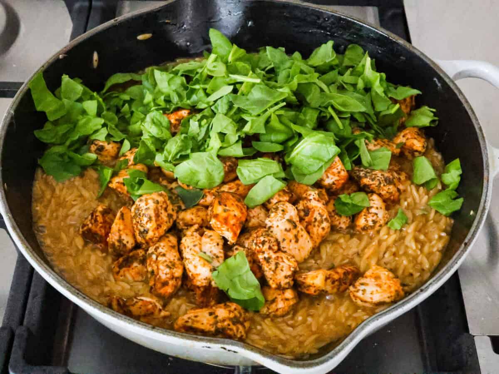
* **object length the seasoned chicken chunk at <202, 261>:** 5 centimetres
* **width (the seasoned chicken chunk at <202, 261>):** 2 centimetres
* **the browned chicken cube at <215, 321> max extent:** 4 centimetres
